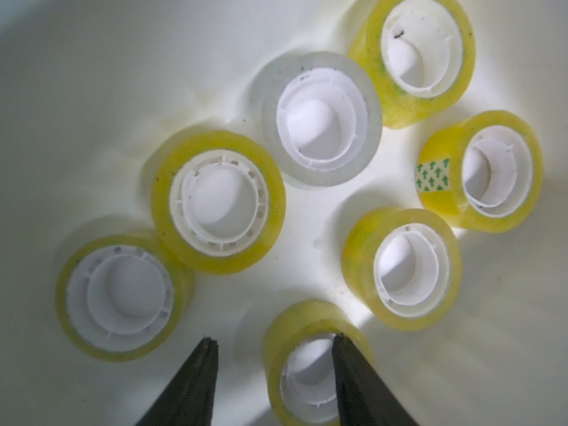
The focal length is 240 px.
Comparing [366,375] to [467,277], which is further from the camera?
[467,277]

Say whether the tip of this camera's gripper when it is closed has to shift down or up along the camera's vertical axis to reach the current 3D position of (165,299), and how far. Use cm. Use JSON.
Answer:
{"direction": "up", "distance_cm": 2.1}

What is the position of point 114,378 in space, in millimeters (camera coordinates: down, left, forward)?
(64, 71, 96)

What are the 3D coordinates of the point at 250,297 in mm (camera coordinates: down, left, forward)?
(35, 15, 105)

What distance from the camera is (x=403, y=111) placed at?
0.324 ft

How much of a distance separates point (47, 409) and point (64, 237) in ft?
0.218

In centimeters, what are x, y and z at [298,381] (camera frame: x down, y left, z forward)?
(7.2, -0.6, 10.9)

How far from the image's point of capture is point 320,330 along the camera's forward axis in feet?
0.308

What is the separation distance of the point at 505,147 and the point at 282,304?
12.0 centimetres

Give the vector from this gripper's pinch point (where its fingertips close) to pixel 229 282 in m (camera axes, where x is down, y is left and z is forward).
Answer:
(-0.022, 0.020, 0.008)

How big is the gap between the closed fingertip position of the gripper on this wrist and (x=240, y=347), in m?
0.020

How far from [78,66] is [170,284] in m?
0.090

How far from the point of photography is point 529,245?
4.85 inches

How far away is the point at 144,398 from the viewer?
3.87 inches

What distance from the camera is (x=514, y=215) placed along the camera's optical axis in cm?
10.8

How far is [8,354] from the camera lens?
0.297 ft

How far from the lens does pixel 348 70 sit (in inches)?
3.57

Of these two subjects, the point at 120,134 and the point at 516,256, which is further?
the point at 516,256

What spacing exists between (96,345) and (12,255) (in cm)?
5.2

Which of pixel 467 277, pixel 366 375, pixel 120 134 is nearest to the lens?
pixel 366 375

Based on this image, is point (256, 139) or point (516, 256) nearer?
point (256, 139)

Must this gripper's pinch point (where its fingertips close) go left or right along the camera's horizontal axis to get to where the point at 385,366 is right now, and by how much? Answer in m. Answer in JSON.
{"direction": "right", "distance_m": 0.051}

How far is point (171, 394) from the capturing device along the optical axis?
0.064 m

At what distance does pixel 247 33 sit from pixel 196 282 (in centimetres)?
10.1

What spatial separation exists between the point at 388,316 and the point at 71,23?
0.169m

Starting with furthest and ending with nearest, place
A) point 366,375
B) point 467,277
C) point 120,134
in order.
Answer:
point 467,277 → point 120,134 → point 366,375

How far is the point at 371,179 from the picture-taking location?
113 millimetres
